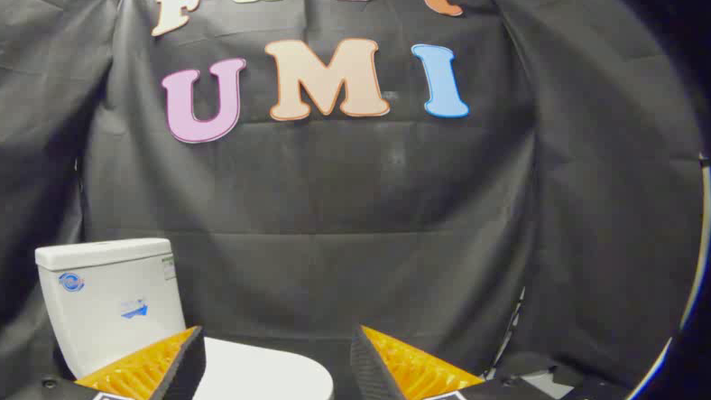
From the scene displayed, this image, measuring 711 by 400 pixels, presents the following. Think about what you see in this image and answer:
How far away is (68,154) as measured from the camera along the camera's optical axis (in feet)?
2.025

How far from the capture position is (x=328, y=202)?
2.752 ft

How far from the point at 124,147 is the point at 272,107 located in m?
0.536

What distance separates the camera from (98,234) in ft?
2.307

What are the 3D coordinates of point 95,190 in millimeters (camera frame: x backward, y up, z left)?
(-710, 58, 858)

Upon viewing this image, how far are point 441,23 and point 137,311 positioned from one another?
1.380m

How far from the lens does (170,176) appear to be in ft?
2.540

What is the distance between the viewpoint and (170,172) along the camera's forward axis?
0.774 meters

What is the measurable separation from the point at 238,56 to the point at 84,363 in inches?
40.66

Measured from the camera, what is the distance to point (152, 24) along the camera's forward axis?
30.07 inches

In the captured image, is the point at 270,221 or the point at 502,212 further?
the point at 502,212

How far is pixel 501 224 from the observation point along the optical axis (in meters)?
0.915

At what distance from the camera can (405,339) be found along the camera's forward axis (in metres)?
0.834

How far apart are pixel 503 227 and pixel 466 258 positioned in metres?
0.181

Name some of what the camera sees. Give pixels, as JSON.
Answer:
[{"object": "toilet", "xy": [254, 393]}]

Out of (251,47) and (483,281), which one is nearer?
(251,47)

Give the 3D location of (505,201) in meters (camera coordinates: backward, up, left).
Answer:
(-0.930, 0.002, -0.524)
